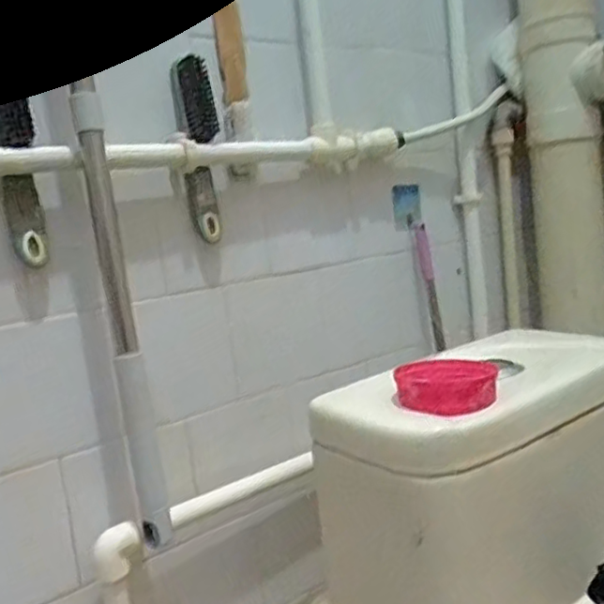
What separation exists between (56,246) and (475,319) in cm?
69.8

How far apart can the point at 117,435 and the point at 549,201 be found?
0.798 meters

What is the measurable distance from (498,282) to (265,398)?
494mm

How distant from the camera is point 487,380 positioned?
1.872 ft

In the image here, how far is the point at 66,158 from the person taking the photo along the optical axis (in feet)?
2.039

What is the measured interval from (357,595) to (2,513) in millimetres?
368

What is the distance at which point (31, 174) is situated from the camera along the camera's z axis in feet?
2.050

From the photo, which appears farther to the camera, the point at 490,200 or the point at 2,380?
the point at 490,200

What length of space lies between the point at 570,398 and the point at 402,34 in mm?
673

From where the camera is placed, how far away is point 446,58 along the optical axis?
3.304ft

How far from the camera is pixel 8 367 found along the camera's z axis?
63.7cm

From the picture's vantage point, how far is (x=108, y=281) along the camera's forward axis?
63.3 cm

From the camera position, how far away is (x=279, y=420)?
84.2cm

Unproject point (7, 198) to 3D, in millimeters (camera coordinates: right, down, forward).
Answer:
(-295, -104, 624)

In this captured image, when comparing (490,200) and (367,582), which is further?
(490,200)

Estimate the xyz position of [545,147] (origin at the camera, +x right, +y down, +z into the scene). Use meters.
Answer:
(0.414, -0.262, 1.063)

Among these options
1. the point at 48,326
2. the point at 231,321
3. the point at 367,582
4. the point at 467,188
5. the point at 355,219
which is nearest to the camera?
the point at 367,582

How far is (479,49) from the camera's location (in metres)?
1.138

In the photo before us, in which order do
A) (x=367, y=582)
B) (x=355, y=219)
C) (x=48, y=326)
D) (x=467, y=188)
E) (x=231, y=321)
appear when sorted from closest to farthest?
(x=367, y=582) → (x=48, y=326) → (x=231, y=321) → (x=355, y=219) → (x=467, y=188)

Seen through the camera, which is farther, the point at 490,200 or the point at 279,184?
the point at 490,200

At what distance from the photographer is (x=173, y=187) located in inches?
28.84

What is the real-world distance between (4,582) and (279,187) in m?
0.550

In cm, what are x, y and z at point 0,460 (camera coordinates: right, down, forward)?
(-30.7, 16.2, 63.6)
